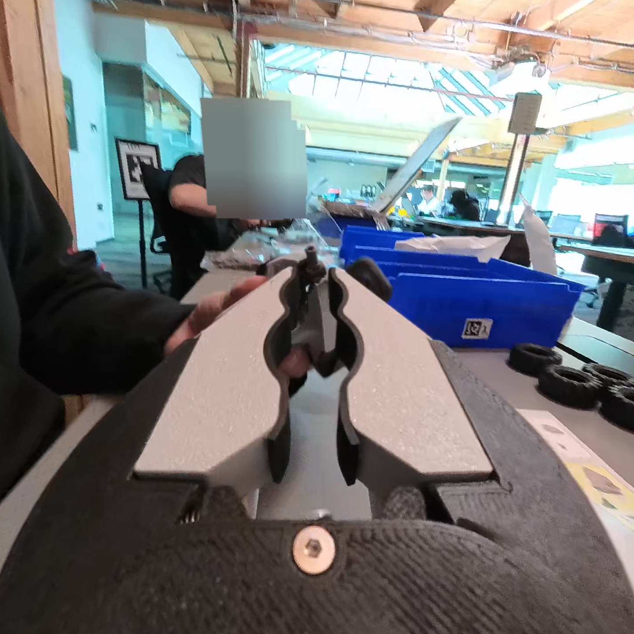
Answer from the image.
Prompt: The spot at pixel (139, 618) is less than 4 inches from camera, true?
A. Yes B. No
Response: A

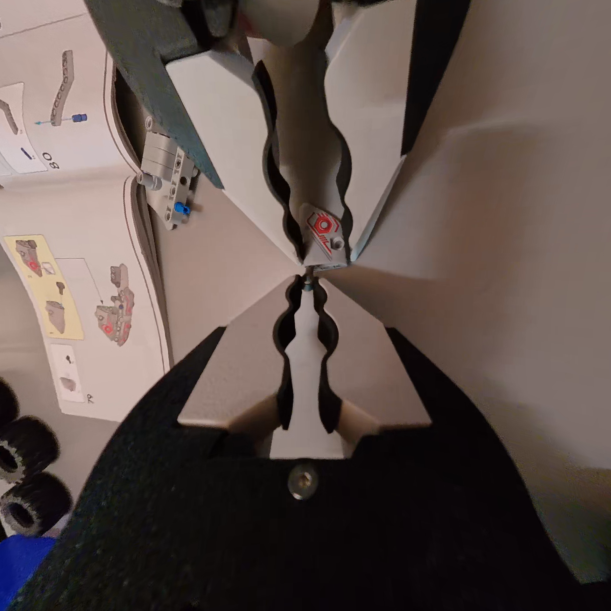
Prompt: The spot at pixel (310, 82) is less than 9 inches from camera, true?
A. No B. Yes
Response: B

